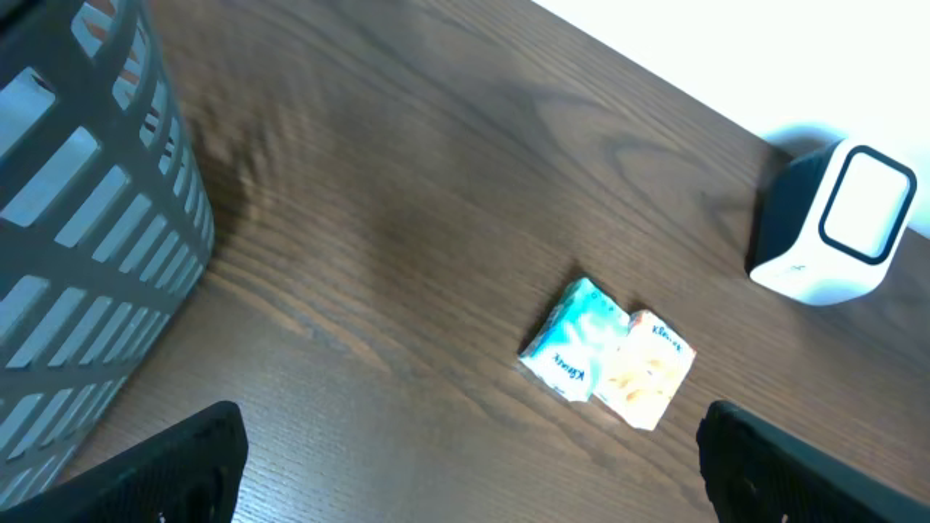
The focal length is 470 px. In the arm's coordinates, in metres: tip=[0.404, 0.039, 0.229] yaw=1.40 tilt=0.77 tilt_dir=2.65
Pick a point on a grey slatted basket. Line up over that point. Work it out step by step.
Grey slatted basket: pixel (105, 205)
Going straight down, the gripper lands at: (364, 401)
Error right in the image ~ -0.116 m
Error up in the image ~ 0.076 m
Image right, in the arm's axes = (cos(yaw), sin(yaw)) = (cos(1.40), sin(1.40)) = (0.170, 0.985)
Image up, in the arm's axes = (-sin(yaw), cos(yaw)) = (-0.985, 0.170)
Move = error right * image right + error up * image up = -0.116 * (0.170, 0.985) + 0.076 * (-0.985, 0.170) = (-0.095, -0.101) m
New position = tip + move = (0.404, 0.039) + (-0.095, -0.101) = (0.309, -0.062) m
Distance to move = sqrt((-0.095)**2 + (-0.101)**2) = 0.139 m
Lined up already (within 0.02 m)? 0.139 >= 0.02, so no
